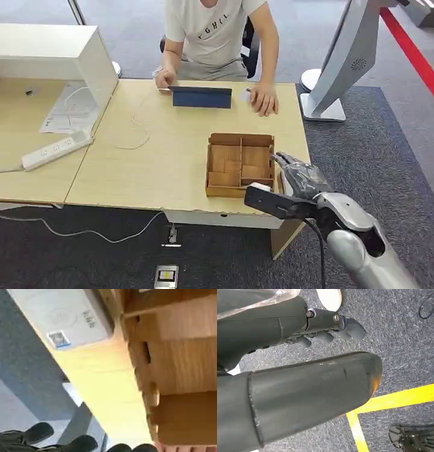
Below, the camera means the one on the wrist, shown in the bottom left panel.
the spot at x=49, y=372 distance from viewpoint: 1700 mm
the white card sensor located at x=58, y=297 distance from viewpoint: 303 mm
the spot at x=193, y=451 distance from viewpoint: 544 mm
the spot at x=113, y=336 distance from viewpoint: 379 mm
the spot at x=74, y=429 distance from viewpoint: 1489 mm
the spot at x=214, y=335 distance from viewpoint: 262 mm
